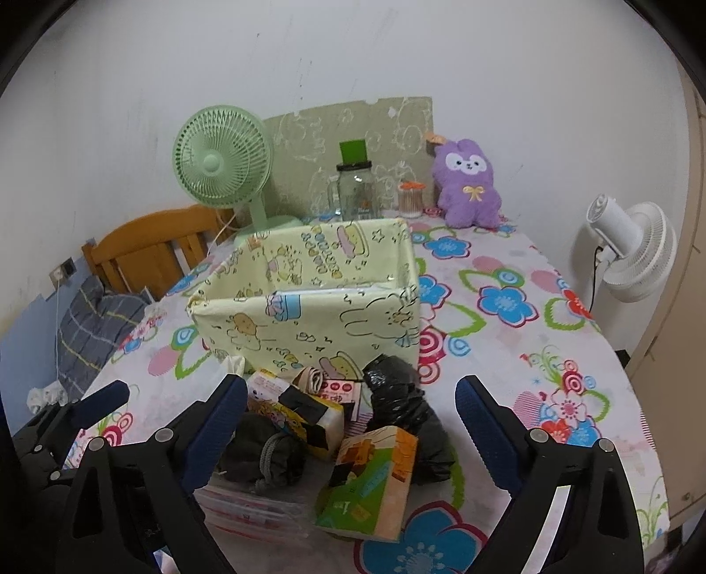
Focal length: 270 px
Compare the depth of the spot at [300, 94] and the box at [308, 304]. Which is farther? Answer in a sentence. The spot at [300, 94] is the more distant one.
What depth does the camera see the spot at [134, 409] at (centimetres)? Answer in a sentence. The depth is 23.0 cm.
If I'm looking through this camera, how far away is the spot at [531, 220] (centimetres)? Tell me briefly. 59.3 cm from the camera.
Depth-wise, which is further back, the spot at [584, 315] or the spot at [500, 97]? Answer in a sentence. The farther one is the spot at [500, 97].
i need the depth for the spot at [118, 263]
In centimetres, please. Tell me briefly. Close to 84.1 cm.
